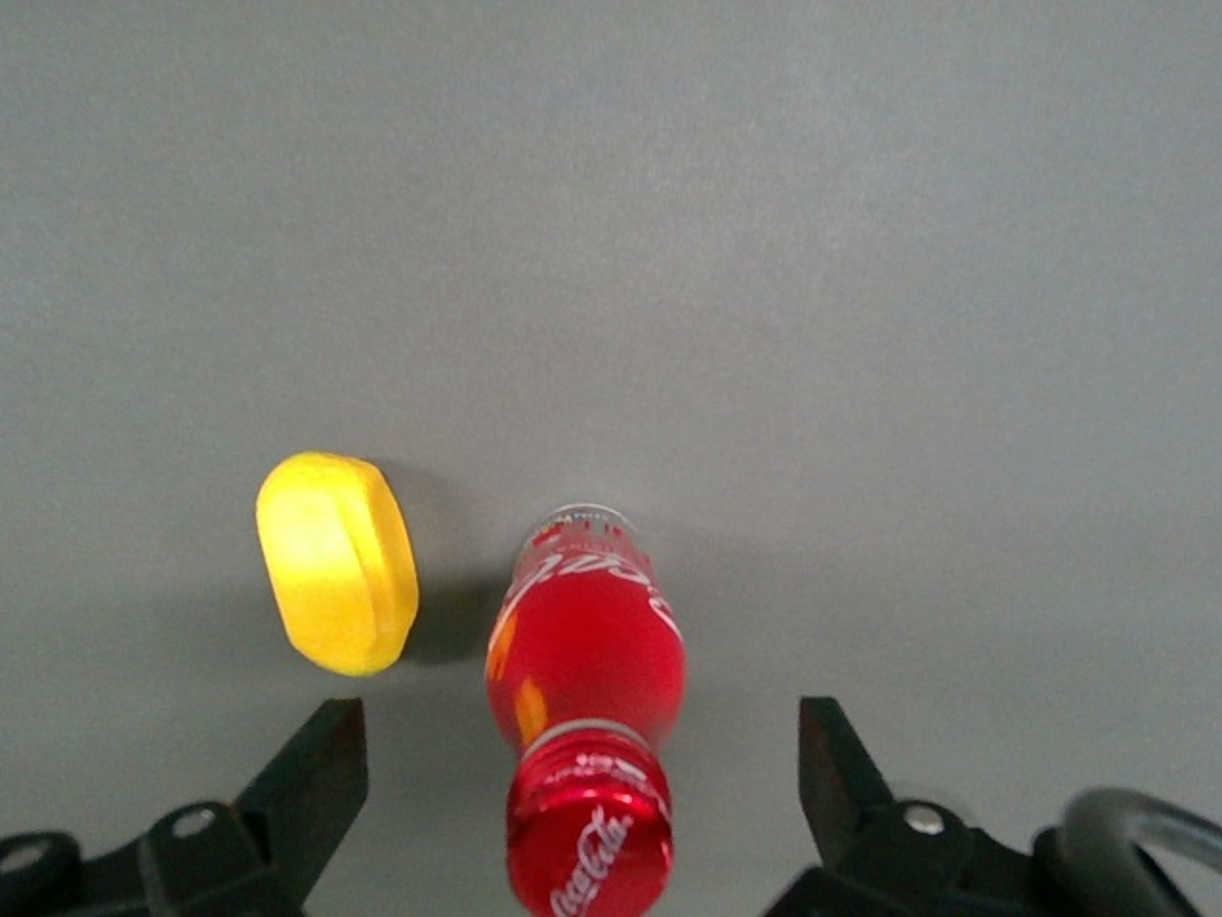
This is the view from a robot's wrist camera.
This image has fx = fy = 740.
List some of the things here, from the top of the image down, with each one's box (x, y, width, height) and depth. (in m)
1. yellow plastic container: [256, 453, 164, 223], 0.231 m
2. red coca-cola bottle: [485, 504, 200, 413], 0.147 m

